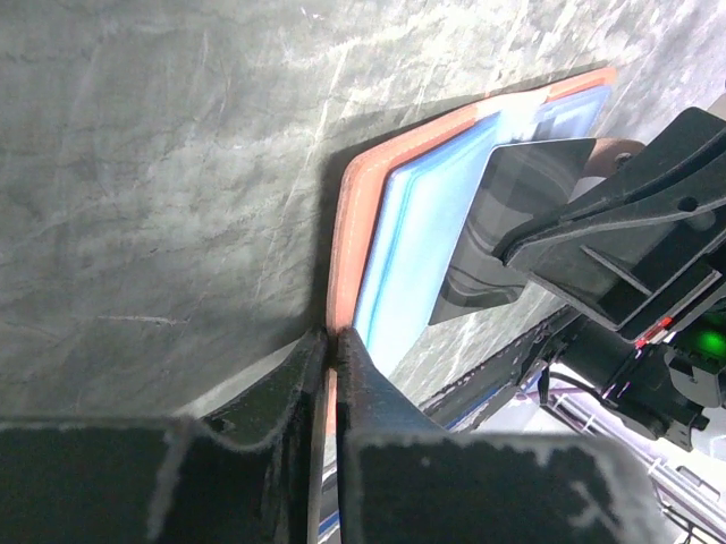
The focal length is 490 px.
The camera is separated from the point at (212, 194) by 9.8 cm.
Seen from the camera, the point at (725, 405) lies at a depth of 33.3 cm.
The point at (422, 103) sits 13.1 cm from the camera.
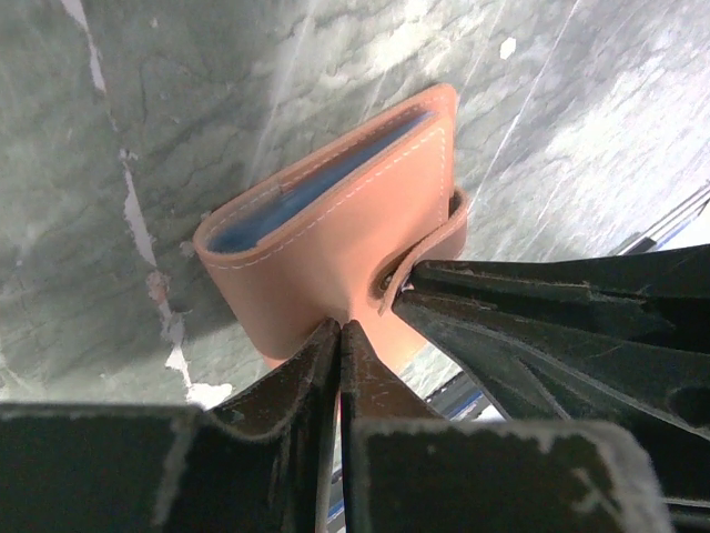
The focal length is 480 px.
The camera is separated from the point at (41, 80) by 7.5 cm.
Seen from the camera, the point at (600, 147) lies at a depth of 24.6 cm.
The point at (39, 153) sits 8.1 cm from the camera.
